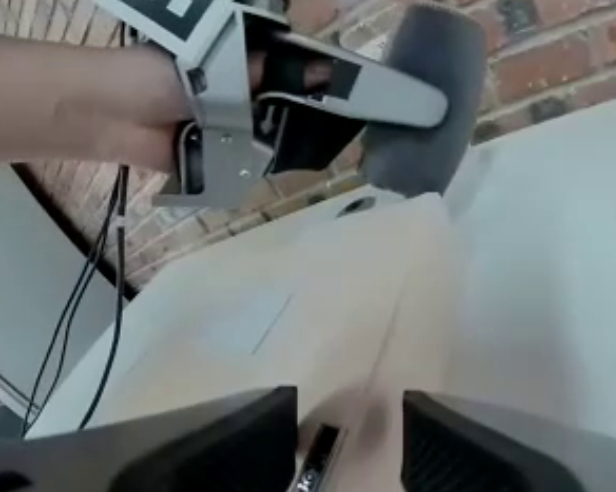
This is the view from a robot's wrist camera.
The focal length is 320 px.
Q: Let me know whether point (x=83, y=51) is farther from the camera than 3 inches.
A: Yes
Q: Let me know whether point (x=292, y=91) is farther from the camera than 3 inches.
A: Yes
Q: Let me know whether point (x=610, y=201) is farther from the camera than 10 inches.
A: No
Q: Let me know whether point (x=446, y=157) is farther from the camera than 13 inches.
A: No
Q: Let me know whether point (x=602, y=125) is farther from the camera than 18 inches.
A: No
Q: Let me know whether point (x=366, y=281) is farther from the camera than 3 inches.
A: Yes
